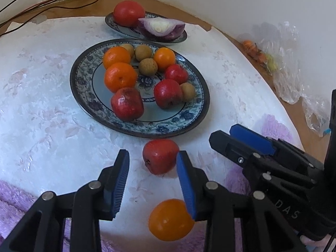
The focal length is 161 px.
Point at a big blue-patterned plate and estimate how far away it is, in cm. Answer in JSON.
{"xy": [184, 123], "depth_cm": 17.0}
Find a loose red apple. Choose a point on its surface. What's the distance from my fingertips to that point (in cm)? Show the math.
Where the fingertips would meet: at (151, 156), depth ≈ 13.1 cm
Loose red apple: at (159, 155), depth ≈ 12.4 cm
Forward = object depth − fingertip depth = 12.4 − 13.1 = -0.7 cm
Right of the fingertips ≈ 0.7 cm
Down from the fingertips ≈ -0.2 cm
Straight-line distance = √(forward² + right² + down²) = √((-0.7)² + 0.7² + (-0.2)²) = 1.0 cm
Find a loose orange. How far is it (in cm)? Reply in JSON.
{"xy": [170, 220], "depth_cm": 9.3}
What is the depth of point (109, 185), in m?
0.078
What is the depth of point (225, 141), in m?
0.128
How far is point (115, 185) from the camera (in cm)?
7.9
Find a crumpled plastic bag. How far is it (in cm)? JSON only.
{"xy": [281, 60], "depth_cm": 33.3}
